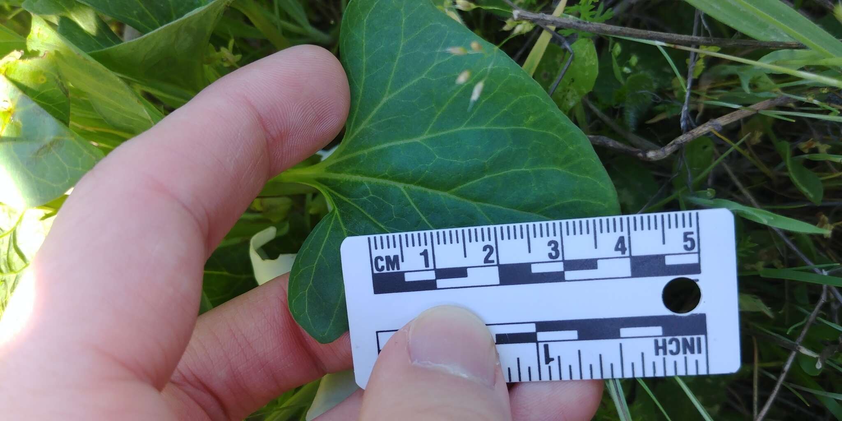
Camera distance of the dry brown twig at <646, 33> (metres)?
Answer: 0.100
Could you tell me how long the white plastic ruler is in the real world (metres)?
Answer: 0.065
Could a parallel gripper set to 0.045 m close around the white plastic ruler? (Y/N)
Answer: Y.
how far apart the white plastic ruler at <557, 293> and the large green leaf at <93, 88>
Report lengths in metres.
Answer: 0.084
